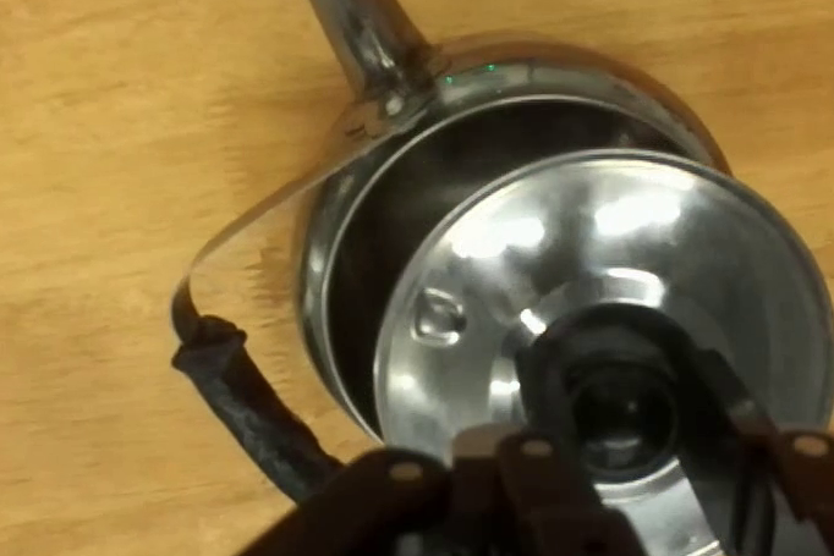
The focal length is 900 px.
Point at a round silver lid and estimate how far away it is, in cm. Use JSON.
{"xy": [612, 224], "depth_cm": 16.7}
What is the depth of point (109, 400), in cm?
28.0
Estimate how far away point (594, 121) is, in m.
0.176
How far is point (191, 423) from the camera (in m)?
0.286
